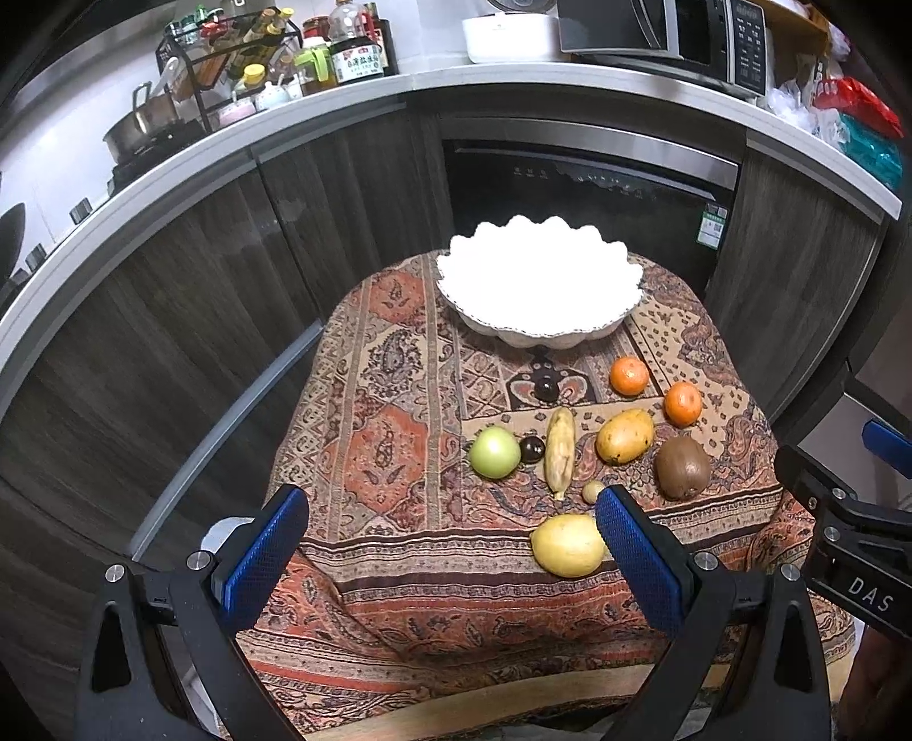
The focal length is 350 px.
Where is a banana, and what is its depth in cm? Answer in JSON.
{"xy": [560, 451], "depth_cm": 31.9}
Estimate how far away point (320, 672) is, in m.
0.191
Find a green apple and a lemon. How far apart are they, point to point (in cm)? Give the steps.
Green apple: pixel (495, 452), depth ≈ 31.3 cm
Lemon: pixel (569, 546), depth ≈ 24.3 cm
Difference across the image ≈ 8.4 cm
Depth difference = 31.3 - 24.3 = 7.0 cm
Total distance = √(difference across the image² + depth difference²) = √(8.4² + 7.0²) = 10.9 cm
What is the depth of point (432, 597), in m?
0.268
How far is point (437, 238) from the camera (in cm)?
83.4
